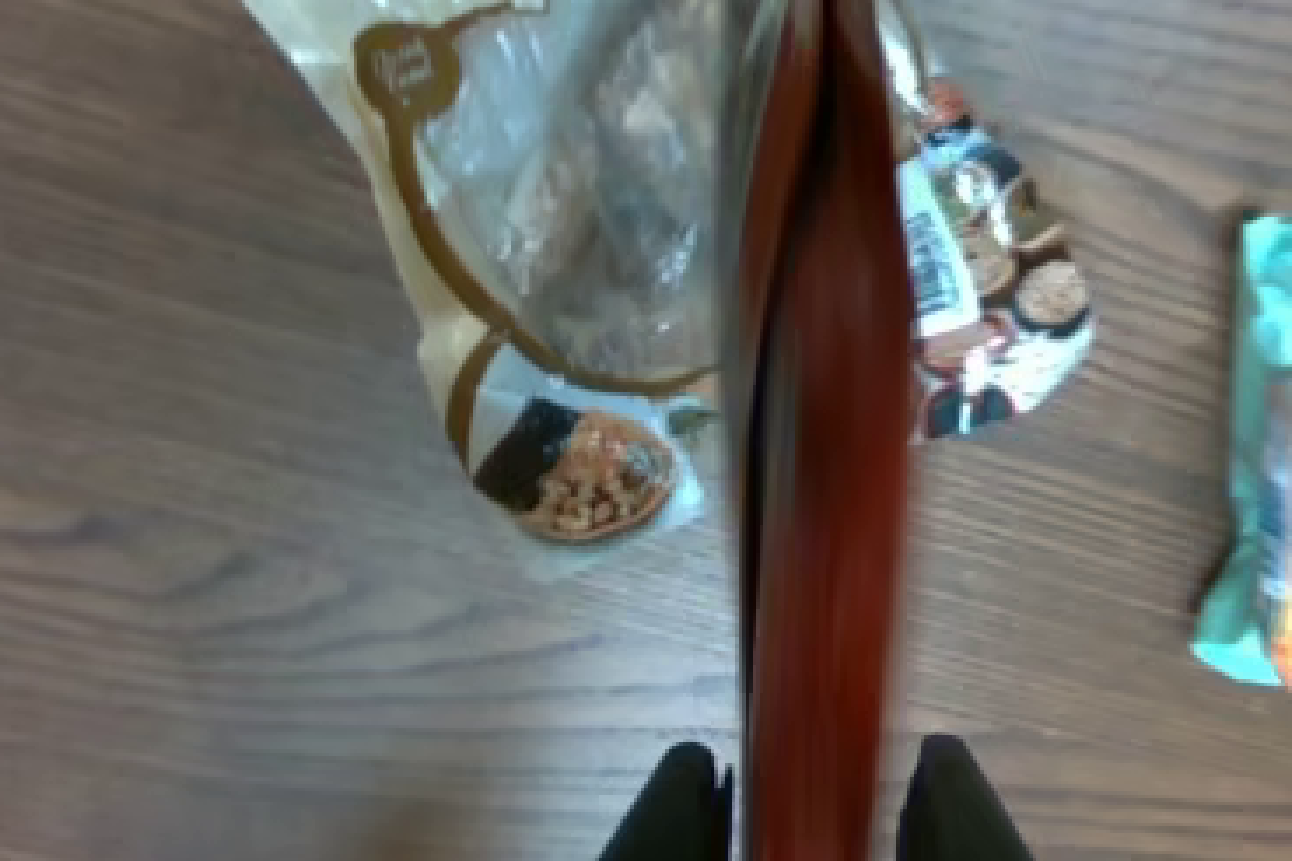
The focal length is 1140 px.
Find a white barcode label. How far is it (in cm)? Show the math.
Location: (947, 299)
Opposite edges: (926, 171), (950, 330)
Span in the image = √((950 - 926)² + (330 - 171)²) = 161 px
Physical span ≈ 3.5 cm
Distance from the camera = focal length · physical span / span in the image = 1140 · 3.5 / 161 = 24.8 cm
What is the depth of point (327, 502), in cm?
29.1
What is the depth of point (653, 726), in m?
0.32
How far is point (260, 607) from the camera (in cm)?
30.3
